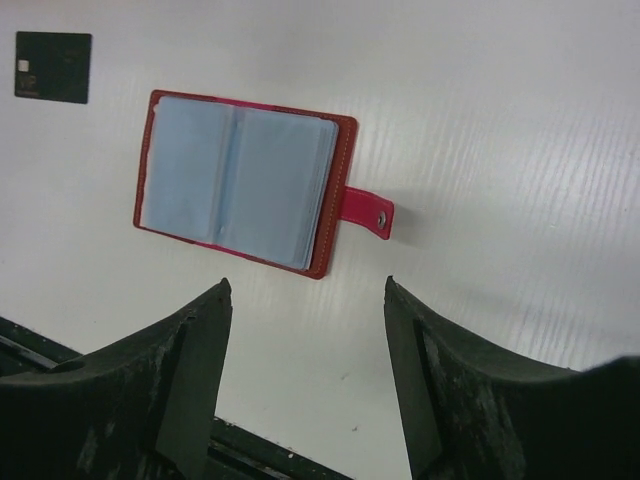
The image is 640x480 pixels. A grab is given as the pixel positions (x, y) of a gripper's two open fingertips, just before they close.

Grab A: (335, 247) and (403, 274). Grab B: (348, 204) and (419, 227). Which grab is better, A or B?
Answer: B

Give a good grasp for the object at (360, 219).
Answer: [[364, 247], [387, 178]]

